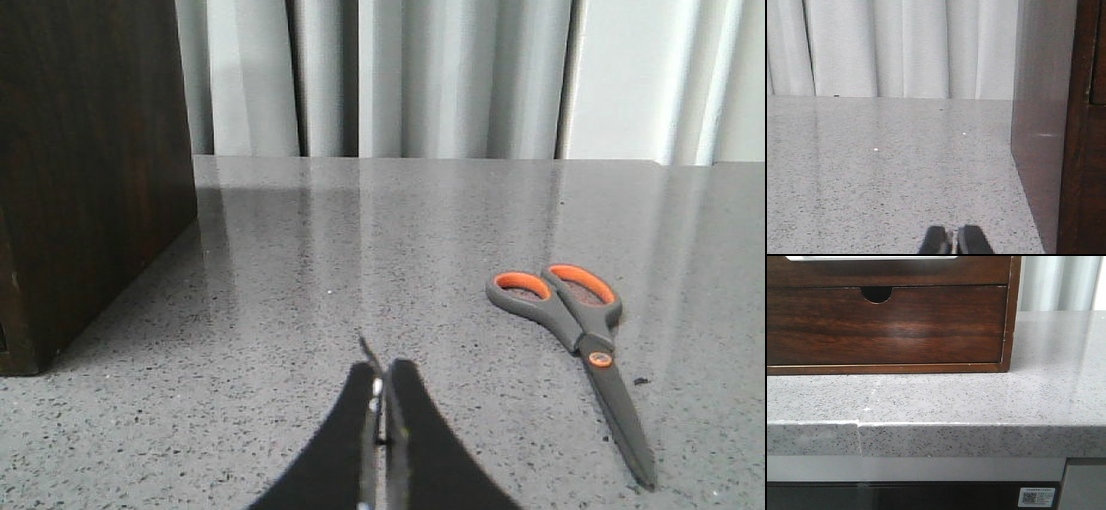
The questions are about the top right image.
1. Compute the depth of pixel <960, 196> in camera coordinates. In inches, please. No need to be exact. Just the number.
16
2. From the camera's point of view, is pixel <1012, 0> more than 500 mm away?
Yep
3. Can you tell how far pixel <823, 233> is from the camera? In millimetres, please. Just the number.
356
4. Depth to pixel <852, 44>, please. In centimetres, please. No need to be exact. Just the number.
75
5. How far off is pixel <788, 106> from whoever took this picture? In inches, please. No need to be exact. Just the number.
28
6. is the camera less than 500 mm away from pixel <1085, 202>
Yep
